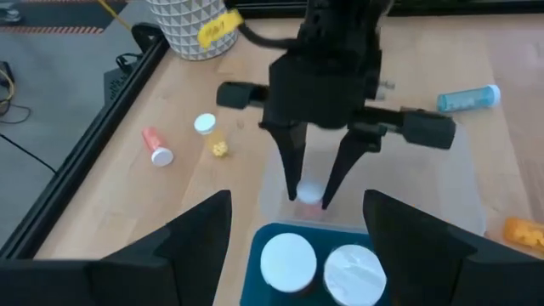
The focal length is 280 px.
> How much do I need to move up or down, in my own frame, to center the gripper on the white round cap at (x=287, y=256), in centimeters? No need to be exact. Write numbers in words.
down: nine centimetres
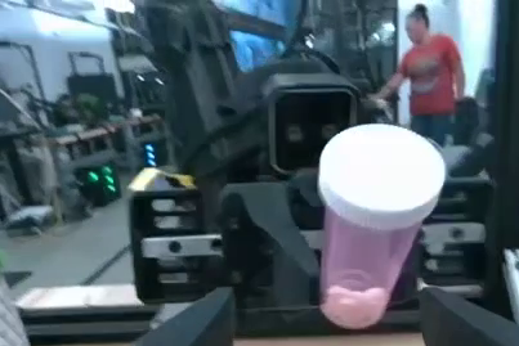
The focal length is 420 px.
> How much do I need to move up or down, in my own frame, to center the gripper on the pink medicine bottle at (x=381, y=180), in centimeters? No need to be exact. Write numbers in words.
up: four centimetres
